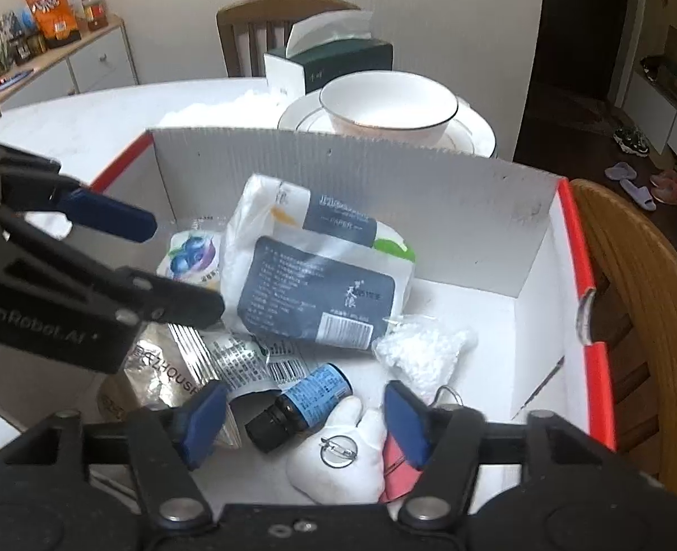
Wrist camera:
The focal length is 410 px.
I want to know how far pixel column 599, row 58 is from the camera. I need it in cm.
215.6
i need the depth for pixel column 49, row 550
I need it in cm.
3.5
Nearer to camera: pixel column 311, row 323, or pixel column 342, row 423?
pixel column 342, row 423
